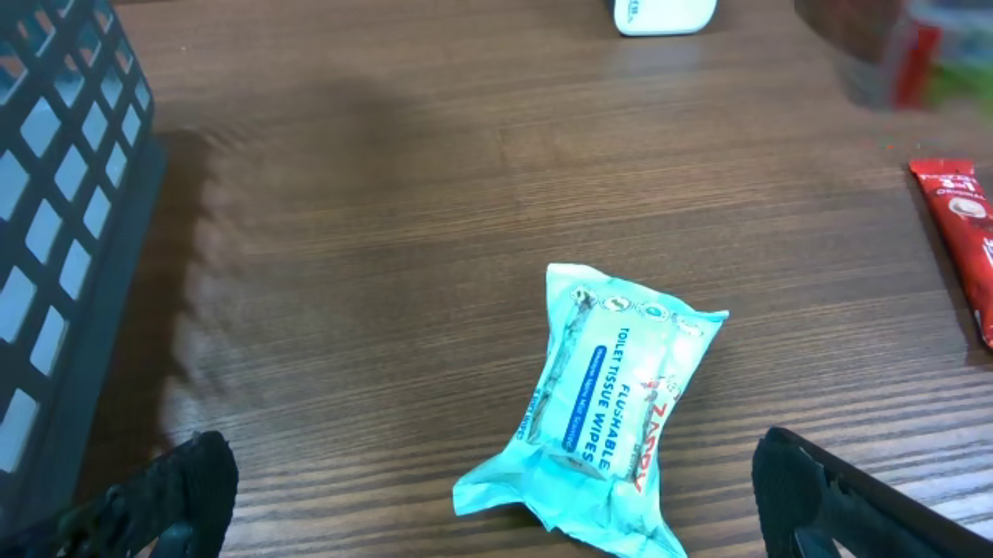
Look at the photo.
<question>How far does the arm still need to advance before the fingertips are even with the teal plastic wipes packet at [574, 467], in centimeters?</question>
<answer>5.5 centimeters.</answer>
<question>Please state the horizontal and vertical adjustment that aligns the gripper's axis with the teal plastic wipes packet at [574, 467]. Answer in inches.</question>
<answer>Right 1.0 inches / down 2.4 inches.</answer>
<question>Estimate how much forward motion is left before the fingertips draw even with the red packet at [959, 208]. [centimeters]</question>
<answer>20.7 centimeters.</answer>
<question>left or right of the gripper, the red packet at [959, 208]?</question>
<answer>Right.</answer>
